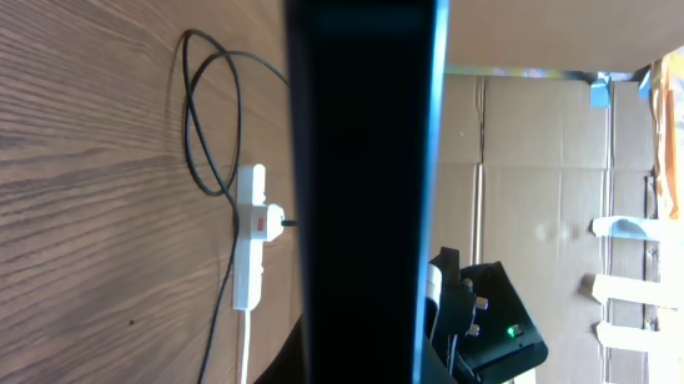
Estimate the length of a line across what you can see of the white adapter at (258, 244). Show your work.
True size ~ 20.4 cm
Opposite edges: (256, 304), (262, 164)
Size in the image = sqrt((262 - 256)**2 + (304 - 164)**2) = 140 px
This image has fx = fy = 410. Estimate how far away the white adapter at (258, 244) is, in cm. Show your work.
Depth = focal length * true size / size in the image = 410 * 20.4 / 140 = 59.7 cm
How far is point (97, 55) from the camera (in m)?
0.28
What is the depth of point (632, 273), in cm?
93.8
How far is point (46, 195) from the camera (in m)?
0.24
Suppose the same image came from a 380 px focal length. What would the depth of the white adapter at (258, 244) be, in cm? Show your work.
Depth = focal length * true size / size in the image = 380 * 20.4 / 140 = 55.4 cm
